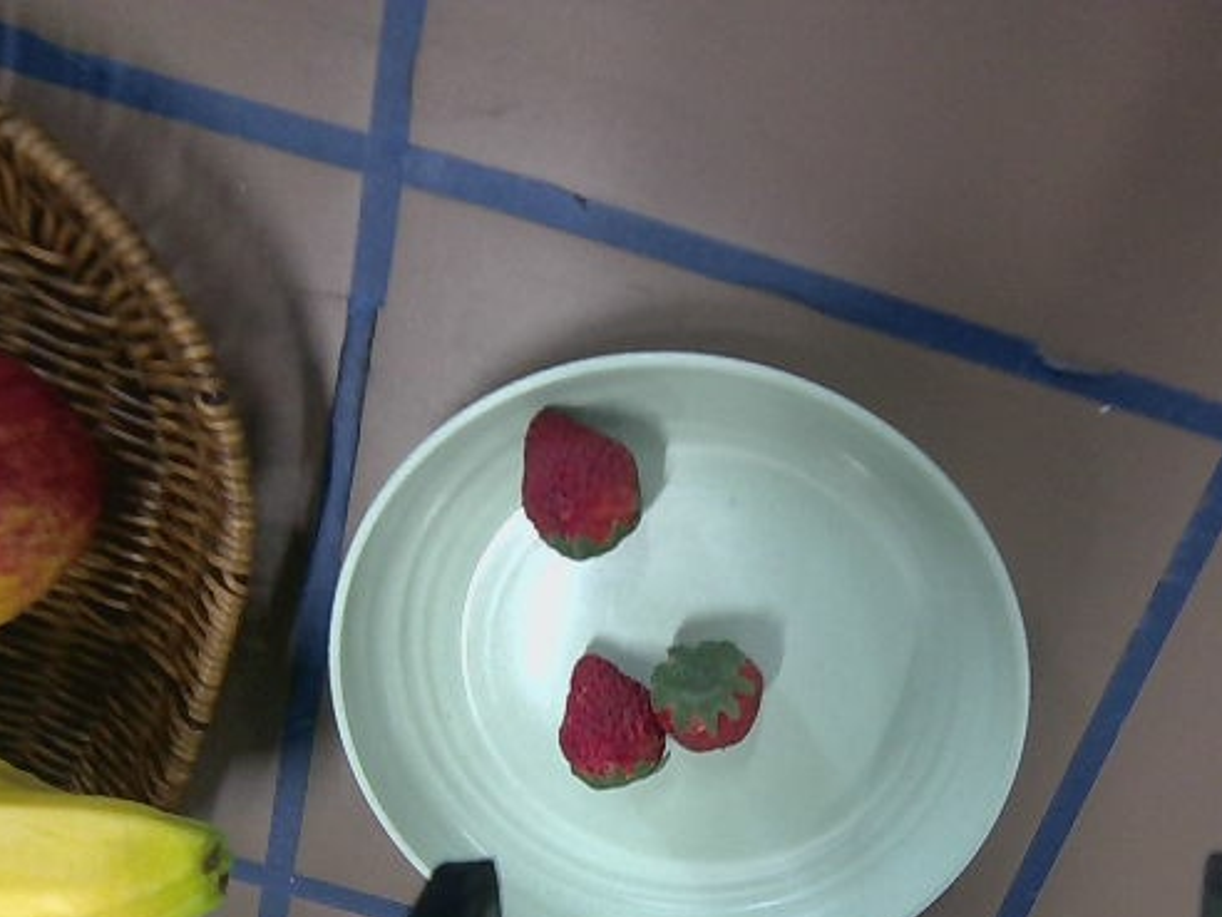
The plate @ (798, 535) or the strawberry @ (582, 478): which is more compact in the real world?
strawberry

When the strawberry @ (582, 478) is moved to the plate @ (798, 535), does it go right or left in the photo?
right

